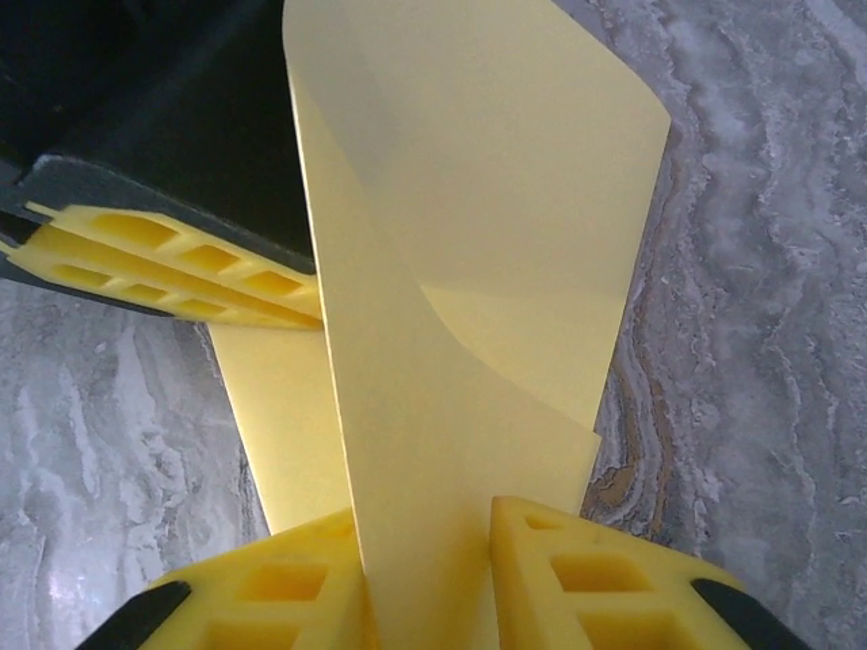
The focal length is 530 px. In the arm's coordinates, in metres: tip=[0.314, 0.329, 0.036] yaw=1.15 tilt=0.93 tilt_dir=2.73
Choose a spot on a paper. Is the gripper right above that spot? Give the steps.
Paper: at (461, 203)
Spot straight below the gripper: (441, 525)
Error right in the picture ≈ 0.006 m
Error up in the picture ≈ 0.063 m
Picture right, in the arm's axes = (cos(yaw), sin(yaw)) = (cos(1.15), sin(1.15)) = (0.408, 0.913)
Picture up, in the arm's axes = (-sin(yaw), cos(yaw)) = (-0.913, 0.408)
Move = error right * picture right + error up * picture up = 0.006 * (0.408, 0.913) + 0.063 * (-0.913, 0.408) = (-0.055, 0.031) m
Target = tip + move = (0.314, 0.329) + (-0.055, 0.031) = (0.259, 0.360) m
Distance to move = sqrt((-0.055)^2 + 0.031^2) = 0.063 m
Lined up (within 0.02 m)? 0.063 >= 0.02, so no
